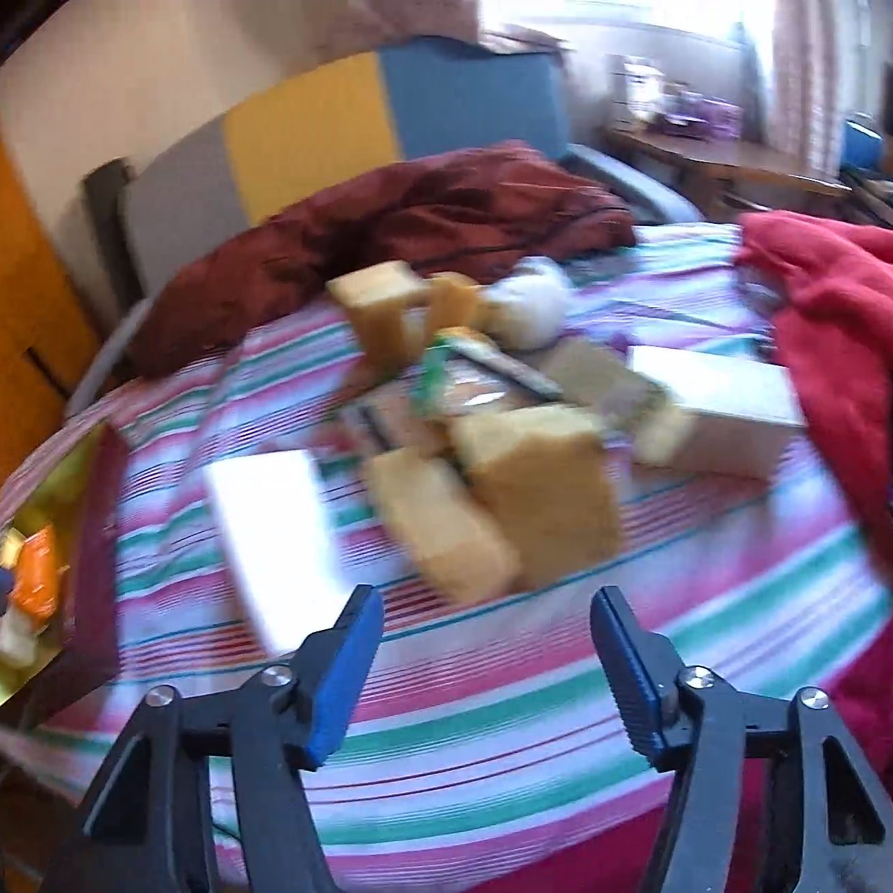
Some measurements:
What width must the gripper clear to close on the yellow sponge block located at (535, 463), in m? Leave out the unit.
0.054
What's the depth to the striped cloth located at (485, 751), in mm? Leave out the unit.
163
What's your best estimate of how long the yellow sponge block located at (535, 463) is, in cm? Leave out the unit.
8.2
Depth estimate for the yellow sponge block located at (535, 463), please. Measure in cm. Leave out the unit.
17.1
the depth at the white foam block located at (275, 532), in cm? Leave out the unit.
18.2
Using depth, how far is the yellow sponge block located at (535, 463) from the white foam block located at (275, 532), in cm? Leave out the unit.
12.4
